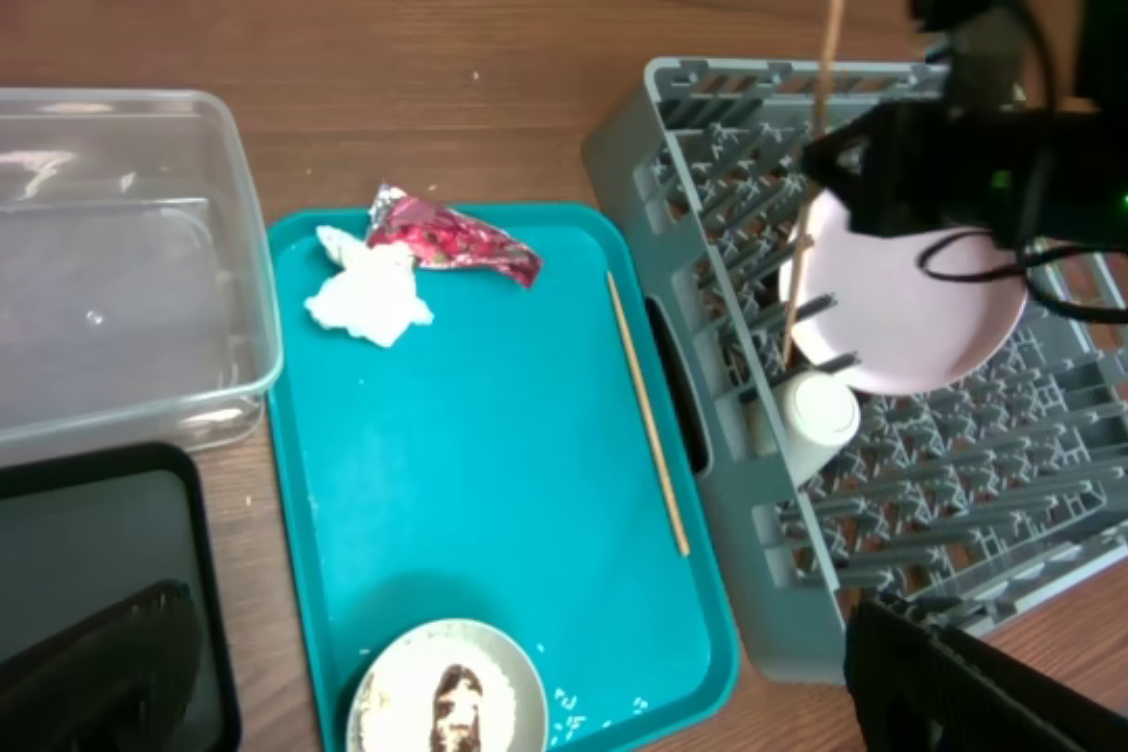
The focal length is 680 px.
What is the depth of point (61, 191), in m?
0.430
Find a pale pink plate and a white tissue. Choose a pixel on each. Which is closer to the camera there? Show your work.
Pale pink plate: pixel (922, 324), depth ≈ 53.5 cm
White tissue: pixel (368, 303), depth ≈ 47.0 cm
Compare the depths: 47.0 < 53.5
Closer to the camera: white tissue
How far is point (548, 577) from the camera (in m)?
0.488
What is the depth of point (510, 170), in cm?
58.3
